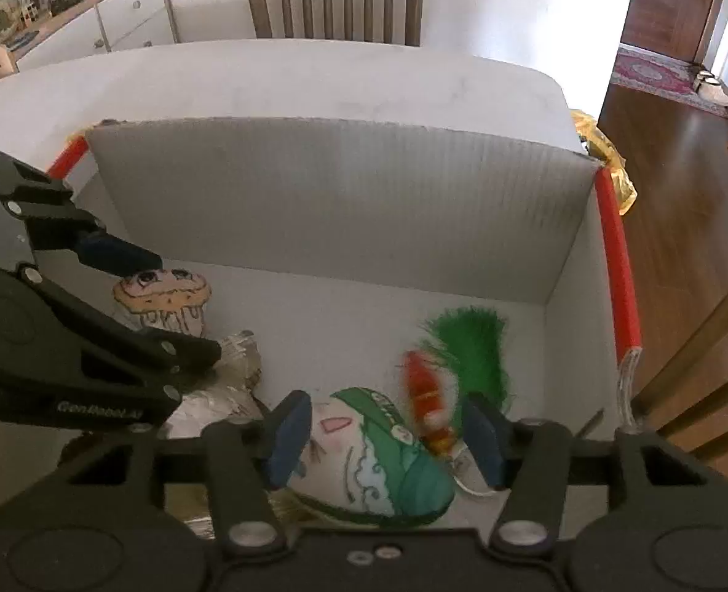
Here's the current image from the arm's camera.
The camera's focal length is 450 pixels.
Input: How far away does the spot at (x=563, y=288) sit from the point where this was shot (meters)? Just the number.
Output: 0.219
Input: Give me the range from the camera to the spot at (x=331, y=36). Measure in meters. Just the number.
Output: 1.062
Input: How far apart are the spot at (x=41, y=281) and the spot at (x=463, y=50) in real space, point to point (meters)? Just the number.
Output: 1.223
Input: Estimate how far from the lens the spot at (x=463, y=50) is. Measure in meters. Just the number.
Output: 1.086
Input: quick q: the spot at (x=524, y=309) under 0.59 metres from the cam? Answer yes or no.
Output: Yes.
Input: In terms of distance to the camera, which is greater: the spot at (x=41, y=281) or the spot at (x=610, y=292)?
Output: spot at (x=610, y=292)
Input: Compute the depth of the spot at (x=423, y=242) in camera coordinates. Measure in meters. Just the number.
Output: 0.239
